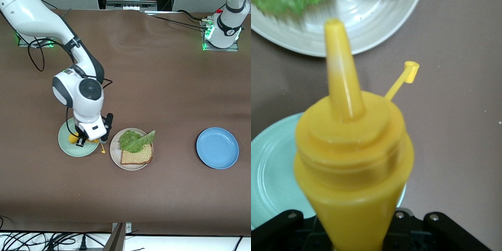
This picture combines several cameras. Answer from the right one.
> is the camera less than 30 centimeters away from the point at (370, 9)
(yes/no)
yes
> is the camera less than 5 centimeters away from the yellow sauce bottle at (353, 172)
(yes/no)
no
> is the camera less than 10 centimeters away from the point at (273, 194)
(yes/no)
no
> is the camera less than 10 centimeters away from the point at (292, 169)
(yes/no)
no
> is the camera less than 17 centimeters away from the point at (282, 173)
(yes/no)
no
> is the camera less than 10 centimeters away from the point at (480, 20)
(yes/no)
no
